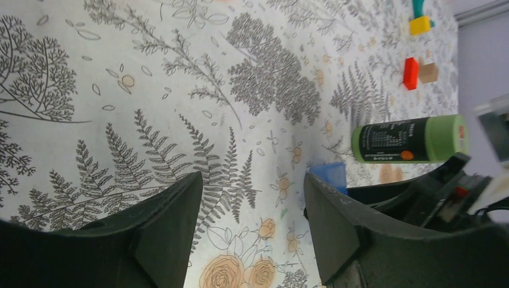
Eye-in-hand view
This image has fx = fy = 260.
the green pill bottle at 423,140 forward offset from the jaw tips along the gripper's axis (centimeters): 9
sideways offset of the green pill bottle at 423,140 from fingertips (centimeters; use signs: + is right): 17
